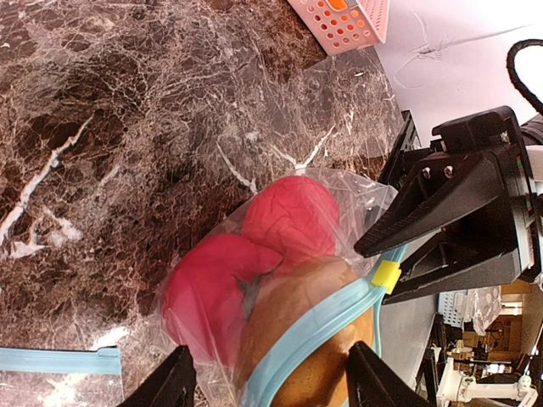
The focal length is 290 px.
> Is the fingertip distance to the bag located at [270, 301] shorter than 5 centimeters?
Yes.
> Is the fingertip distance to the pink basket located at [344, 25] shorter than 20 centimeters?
No.
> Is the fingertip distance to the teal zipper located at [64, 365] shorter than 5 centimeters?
No.
